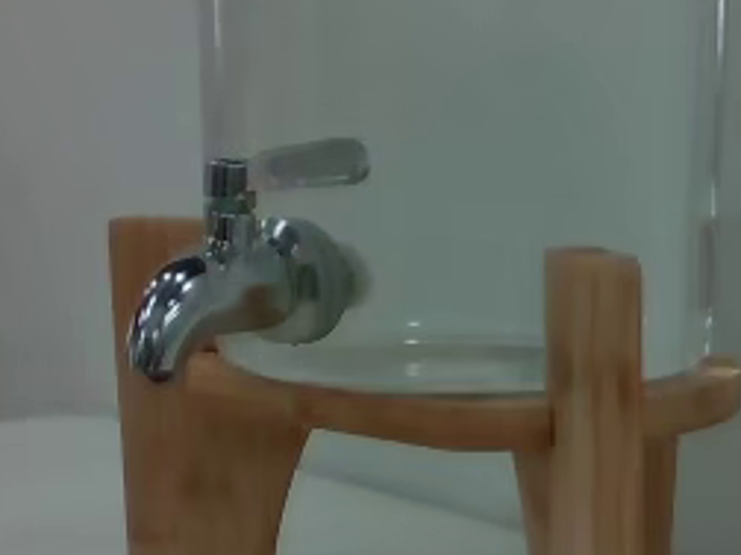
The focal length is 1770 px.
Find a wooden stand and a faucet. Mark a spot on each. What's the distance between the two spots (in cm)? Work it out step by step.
Wooden stand: pixel (216, 439), depth ~ 54.7 cm
Faucet: pixel (274, 277), depth ~ 46.5 cm
Gap across the image ~ 5.1 cm
Depth gap = 54.7 - 46.5 = 8.2 cm
Distance = sqrt(gap across the image**2 + depth gap**2) = sqrt(5.1**2 + 8.2**2) = 9.7 cm
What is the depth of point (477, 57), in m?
0.461
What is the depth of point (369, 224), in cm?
47.4
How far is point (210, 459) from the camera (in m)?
0.549
